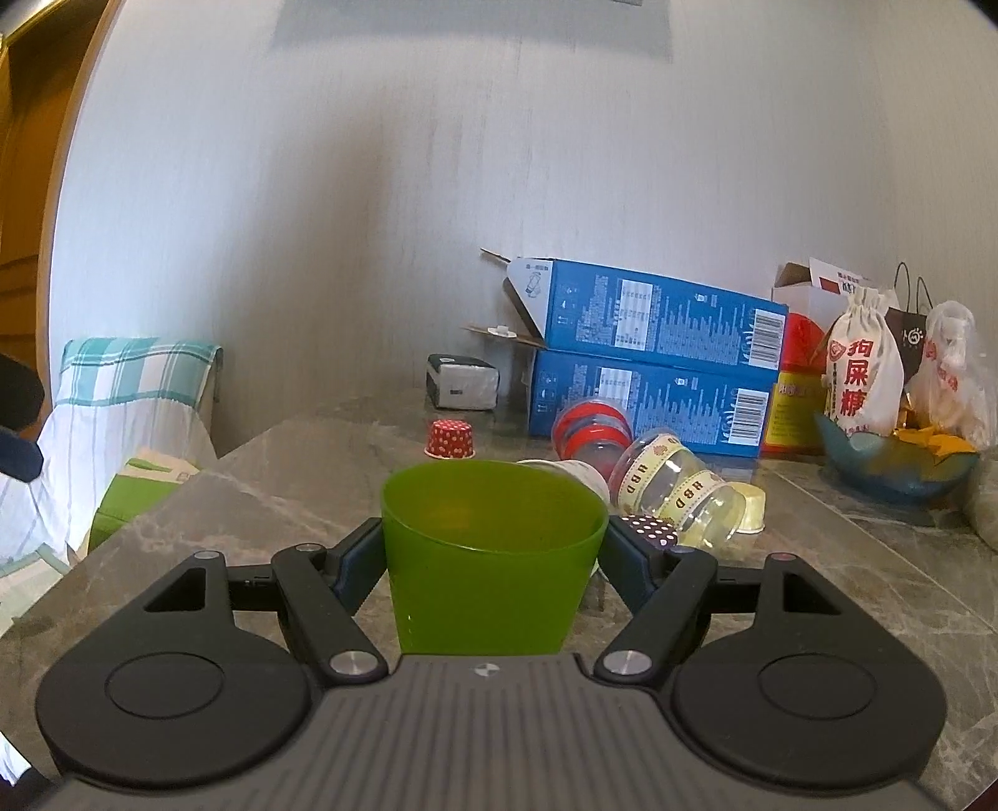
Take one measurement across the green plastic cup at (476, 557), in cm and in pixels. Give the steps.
Actual size: about 5.6 cm
Edge pixels: (386, 557), (595, 557)
Size in pixels = 595 - 386 = 209 px
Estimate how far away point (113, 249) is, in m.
0.724
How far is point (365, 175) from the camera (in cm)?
71.0
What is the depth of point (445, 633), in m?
0.114
